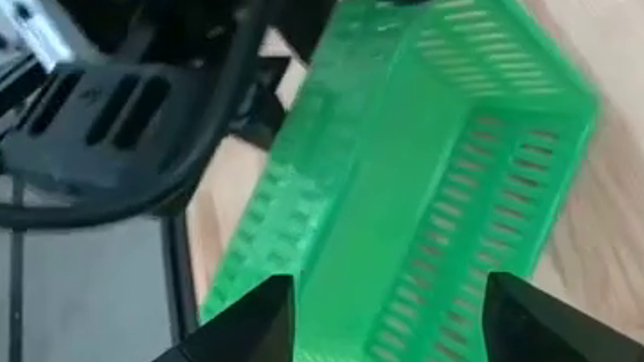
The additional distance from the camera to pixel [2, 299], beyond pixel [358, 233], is 149.7 centimeters.
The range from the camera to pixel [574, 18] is 24.9 centimeters.
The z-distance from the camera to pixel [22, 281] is 171.4 centimeters.
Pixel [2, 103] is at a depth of 45.2 centimeters.
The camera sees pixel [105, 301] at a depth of 148.5 centimeters.
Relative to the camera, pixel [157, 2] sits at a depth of 17.5 centimeters.
